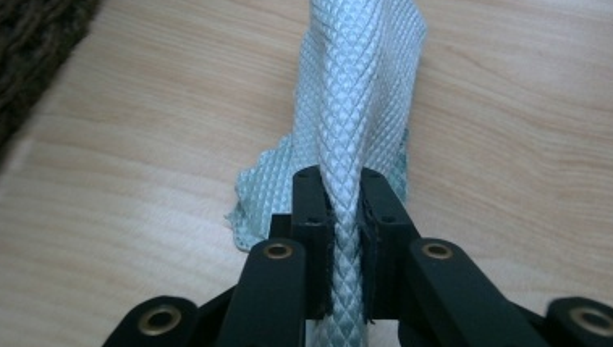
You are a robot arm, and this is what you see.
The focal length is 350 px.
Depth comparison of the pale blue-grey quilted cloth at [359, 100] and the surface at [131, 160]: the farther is the surface at [131, 160].
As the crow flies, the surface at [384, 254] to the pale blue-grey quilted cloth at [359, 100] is 0.04 m.
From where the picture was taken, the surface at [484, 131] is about 0.15 m away.
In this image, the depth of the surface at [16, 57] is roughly 0.14 m.
